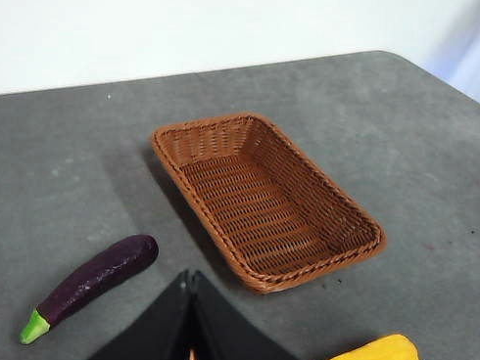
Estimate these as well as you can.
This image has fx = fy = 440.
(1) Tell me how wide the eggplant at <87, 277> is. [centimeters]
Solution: Looks like 3.5 centimeters.
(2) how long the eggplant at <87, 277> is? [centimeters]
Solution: It comes to about 15.5 centimeters.
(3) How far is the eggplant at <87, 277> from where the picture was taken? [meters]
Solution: About 0.455 meters.
